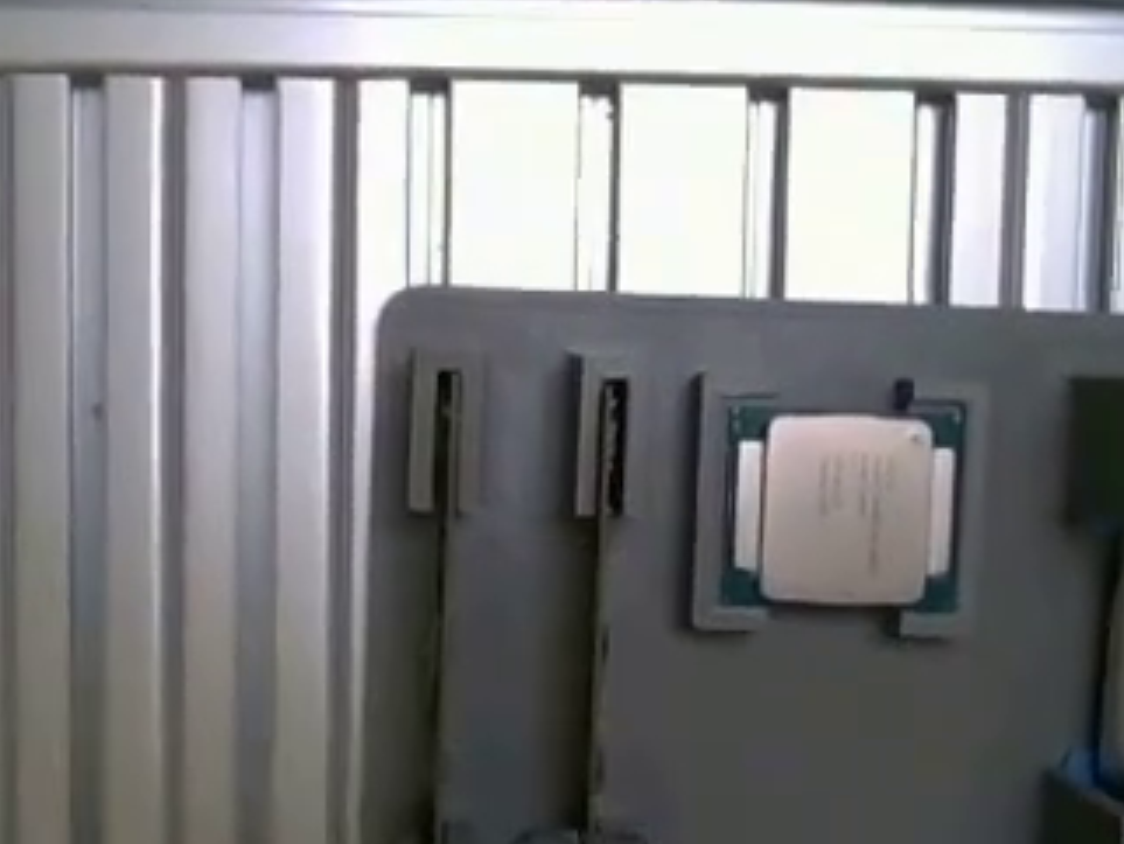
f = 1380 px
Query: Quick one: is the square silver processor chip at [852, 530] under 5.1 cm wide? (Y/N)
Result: Y.
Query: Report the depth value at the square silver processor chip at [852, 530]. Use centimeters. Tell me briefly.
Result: From the lens, the square silver processor chip at [852, 530] is about 30.6 cm away.
